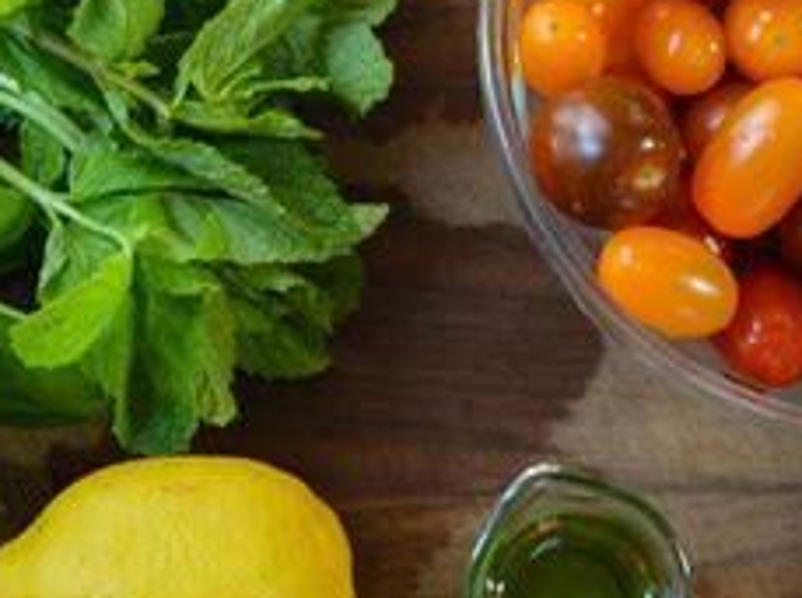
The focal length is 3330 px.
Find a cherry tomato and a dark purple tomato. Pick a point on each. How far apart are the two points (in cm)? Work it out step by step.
Cherry tomato: pixel (765, 159), depth ~ 68.4 cm
Dark purple tomato: pixel (607, 152), depth ~ 68.5 cm
Gap across the image ~ 3.2 cm
Depth gap = 68.5 - 68.4 = 0.1 cm
Straight-line distance = sqrt(gap across the image**2 + depth gap**2) = sqrt(3.2**2 + 0.1**2) = 3.2 cm
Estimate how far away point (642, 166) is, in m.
0.688
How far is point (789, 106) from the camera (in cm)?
68.1
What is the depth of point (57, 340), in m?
0.680
